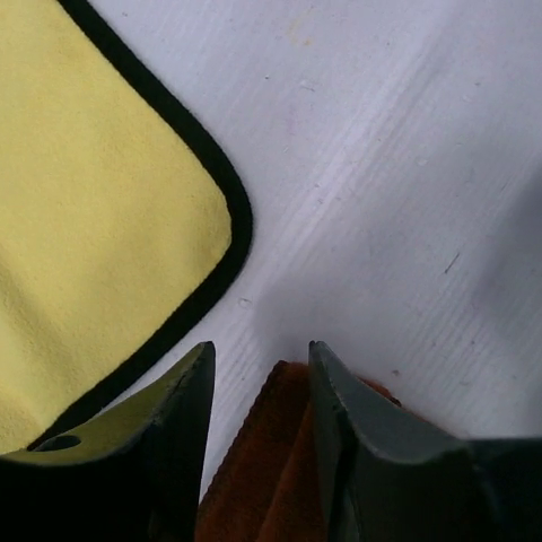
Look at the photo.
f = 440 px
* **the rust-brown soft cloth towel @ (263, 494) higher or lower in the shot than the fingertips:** lower
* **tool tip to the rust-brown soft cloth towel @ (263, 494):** 6 cm
